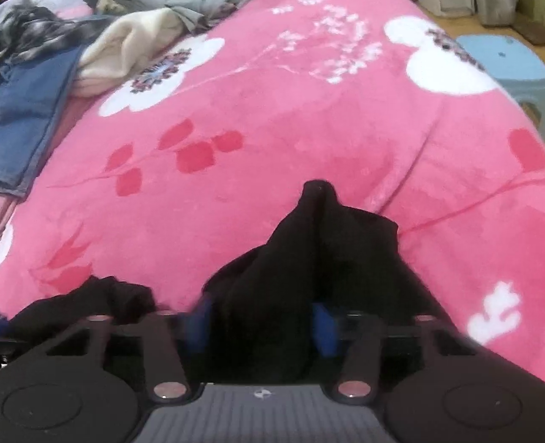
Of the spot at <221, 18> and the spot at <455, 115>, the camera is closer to the spot at <455, 115>.
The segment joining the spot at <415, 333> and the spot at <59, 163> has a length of 0.535m.
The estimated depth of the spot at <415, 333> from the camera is 0.075m.
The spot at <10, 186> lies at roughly 0.408m from the camera.
